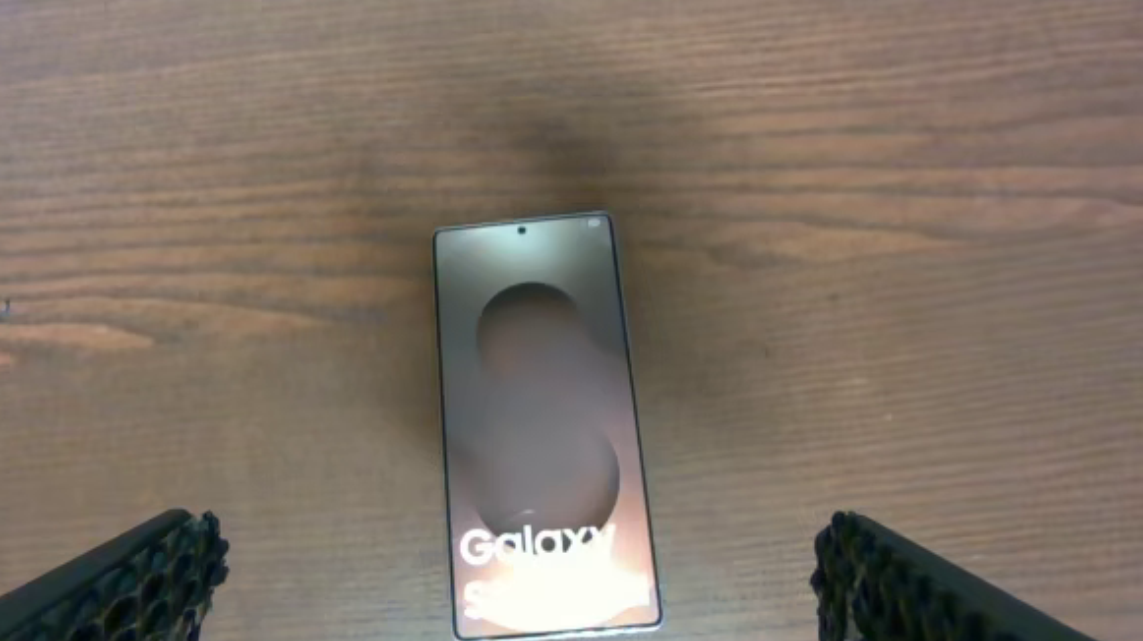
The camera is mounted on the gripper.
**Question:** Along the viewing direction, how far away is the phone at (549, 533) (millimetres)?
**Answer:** 239 mm

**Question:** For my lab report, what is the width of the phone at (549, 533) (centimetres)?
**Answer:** 7.5 cm

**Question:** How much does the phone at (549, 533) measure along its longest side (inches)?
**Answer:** 6.3 in

